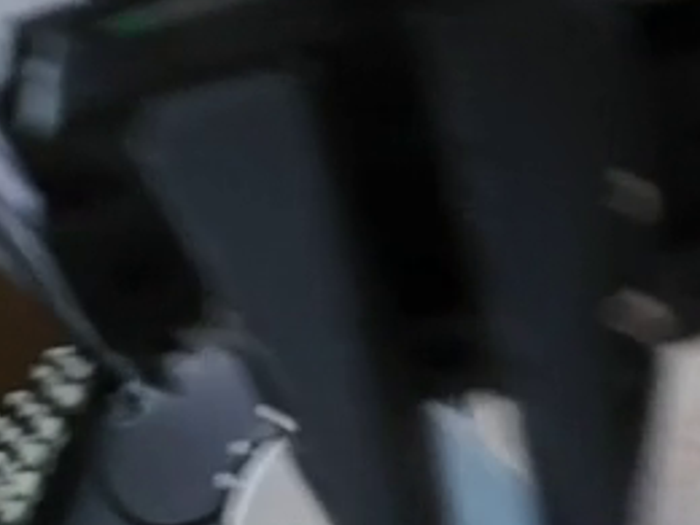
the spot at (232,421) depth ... 31.3 inches
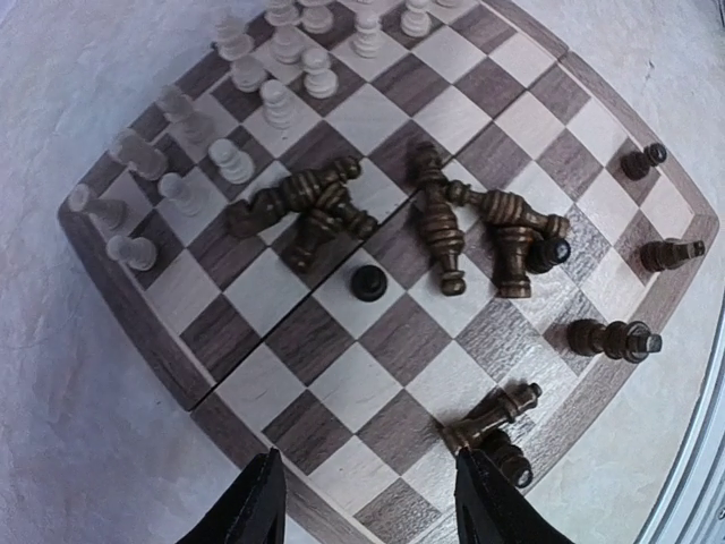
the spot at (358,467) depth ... 6.6 inches
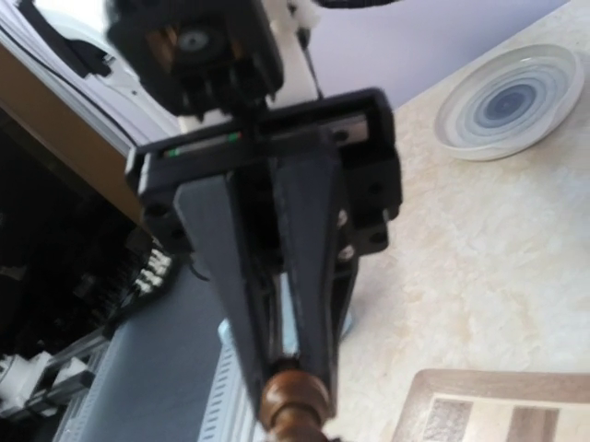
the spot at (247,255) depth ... 5.7 inches
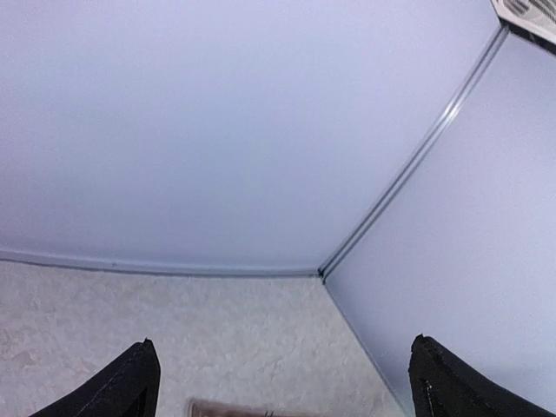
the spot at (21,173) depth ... 14.7 inches
